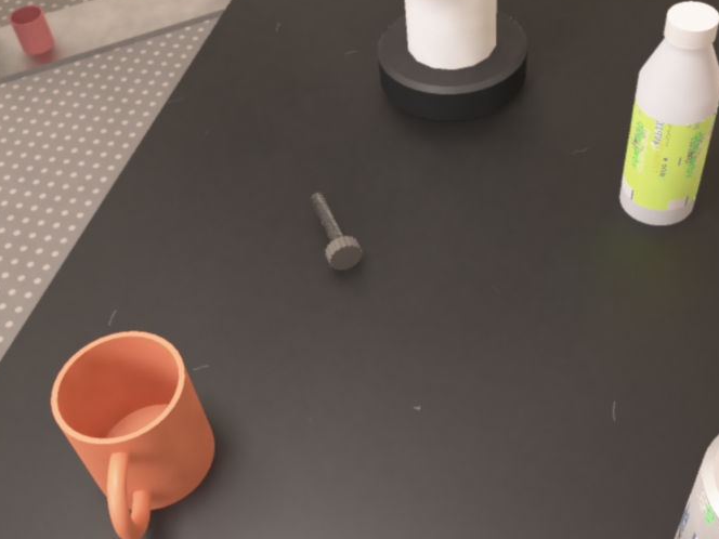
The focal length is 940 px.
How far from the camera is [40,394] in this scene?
0.618 metres

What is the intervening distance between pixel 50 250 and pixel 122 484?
4.225 ft

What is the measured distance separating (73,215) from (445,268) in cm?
125.0

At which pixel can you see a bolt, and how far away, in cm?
(339, 246), 64.5 cm

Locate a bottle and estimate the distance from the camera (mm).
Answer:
[672, 118], 588 mm

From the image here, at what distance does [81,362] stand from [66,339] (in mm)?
113

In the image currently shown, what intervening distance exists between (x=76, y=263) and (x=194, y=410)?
0.208 meters

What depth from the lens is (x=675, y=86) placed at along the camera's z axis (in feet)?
1.886

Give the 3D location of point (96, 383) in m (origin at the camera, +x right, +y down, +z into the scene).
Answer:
(-0.155, 0.067, 0.560)

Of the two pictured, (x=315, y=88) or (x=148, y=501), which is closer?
(x=148, y=501)

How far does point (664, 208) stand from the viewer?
64.7 cm

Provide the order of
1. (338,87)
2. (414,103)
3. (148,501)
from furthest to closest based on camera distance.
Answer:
1. (338,87)
2. (414,103)
3. (148,501)

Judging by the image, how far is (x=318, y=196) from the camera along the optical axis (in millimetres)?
688

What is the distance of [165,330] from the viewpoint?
2.107ft

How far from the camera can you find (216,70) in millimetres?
826

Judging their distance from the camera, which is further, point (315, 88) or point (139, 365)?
point (315, 88)

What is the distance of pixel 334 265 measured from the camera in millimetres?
654

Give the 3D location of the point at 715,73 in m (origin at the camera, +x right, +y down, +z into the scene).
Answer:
(0.219, -0.121, 0.576)

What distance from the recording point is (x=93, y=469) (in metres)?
0.530

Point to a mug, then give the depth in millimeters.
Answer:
[123,404], 587 millimeters
